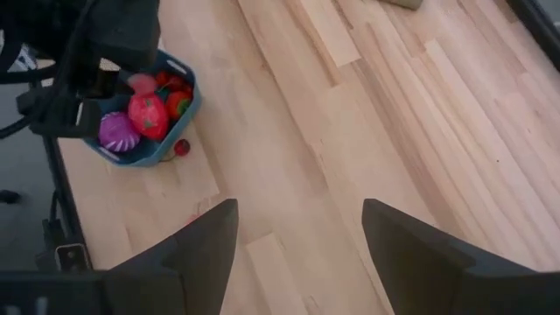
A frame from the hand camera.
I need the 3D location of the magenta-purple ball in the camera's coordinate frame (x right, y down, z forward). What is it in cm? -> (-20.8, -2.9, 36.9)
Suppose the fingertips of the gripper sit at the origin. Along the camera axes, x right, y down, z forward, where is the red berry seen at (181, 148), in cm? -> (-14.4, -3.4, 28.4)
